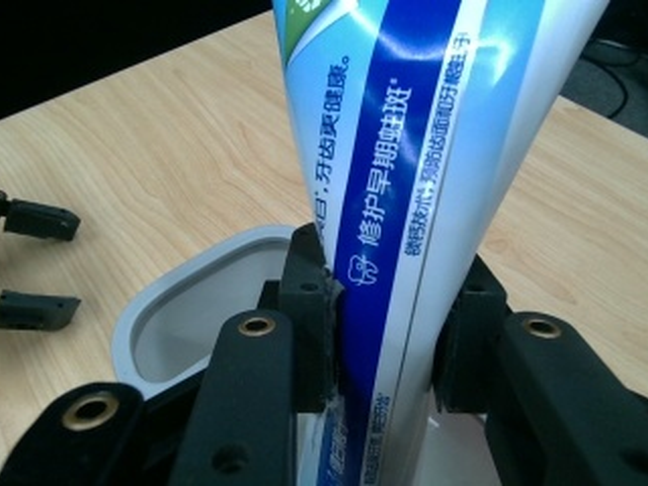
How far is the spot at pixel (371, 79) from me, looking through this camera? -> ~0.064 m.
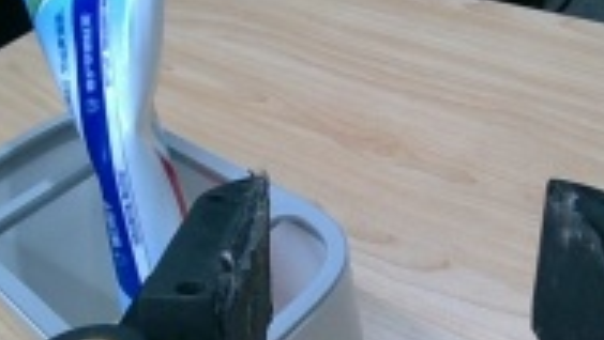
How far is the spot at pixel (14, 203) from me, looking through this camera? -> ~0.237 m.
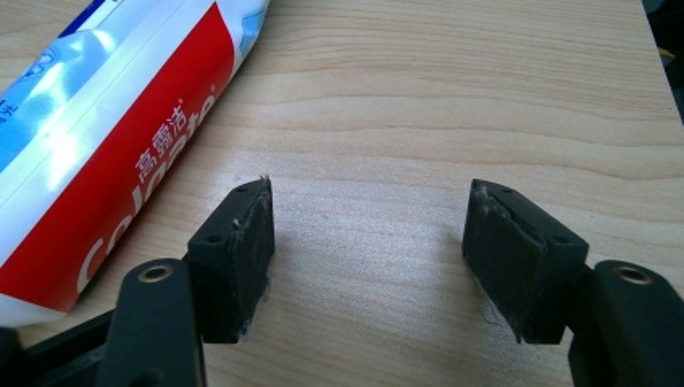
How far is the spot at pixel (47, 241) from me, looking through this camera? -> ~0.079 m.
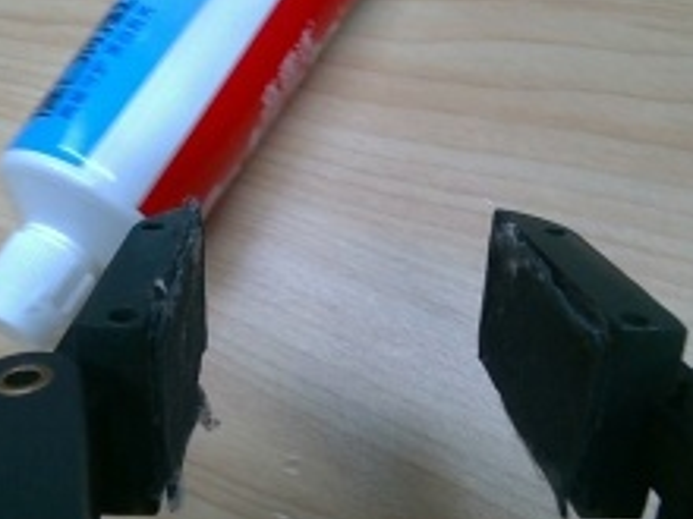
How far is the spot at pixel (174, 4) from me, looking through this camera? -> ~0.131 m.
